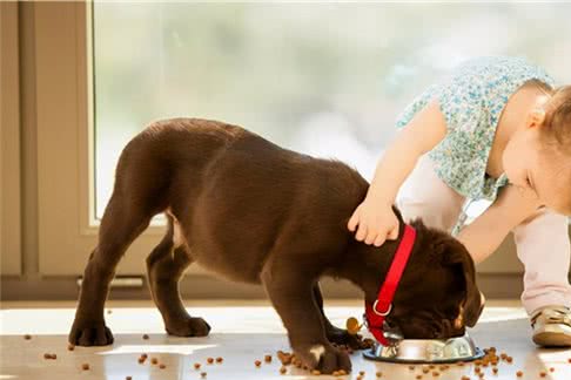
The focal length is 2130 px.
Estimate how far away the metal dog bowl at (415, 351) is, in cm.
467.6
